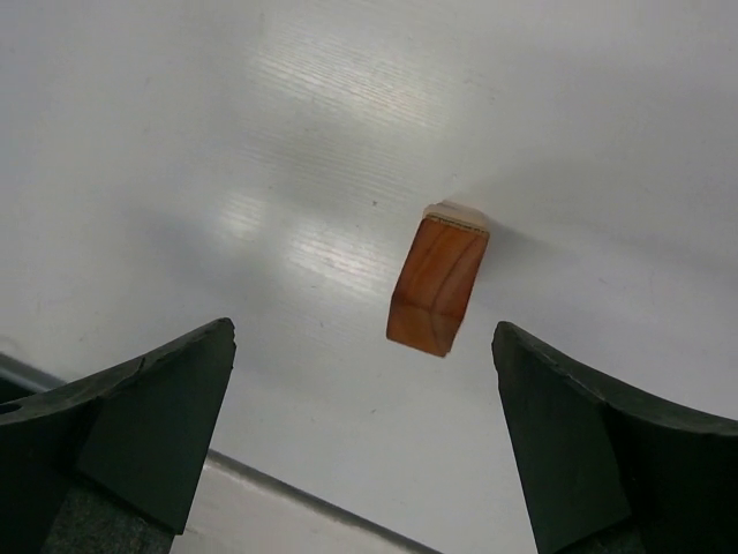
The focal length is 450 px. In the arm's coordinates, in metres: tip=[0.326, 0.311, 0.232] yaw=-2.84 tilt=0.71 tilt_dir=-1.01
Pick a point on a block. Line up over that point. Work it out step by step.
Block: at (434, 287)
Spot straight below the gripper: (398, 288)
Gap right in the image ≈ 0.016 m
Gap up in the image ≈ 0.001 m
Image right, in the arm's axes = (cos(yaw), sin(yaw)) = (cos(-2.84), sin(-2.84)) = (-0.955, -0.297)
Image up, in the arm's axes = (-sin(yaw), cos(yaw)) = (0.297, -0.955)
Move = gap right × image right + gap up × image up = 0.016 × (-0.955, -0.297) + 0.001 × (0.297, -0.955) = (-0.015, -0.006) m
New position = tip + move = (0.326, 0.311) + (-0.015, -0.006) = (0.311, 0.305) m
Length of the move = √((-0.015)² + (-0.006)²) = 0.016 m
Lined up before the move (within 0.02 m)? 0.016 < 0.02, so yes
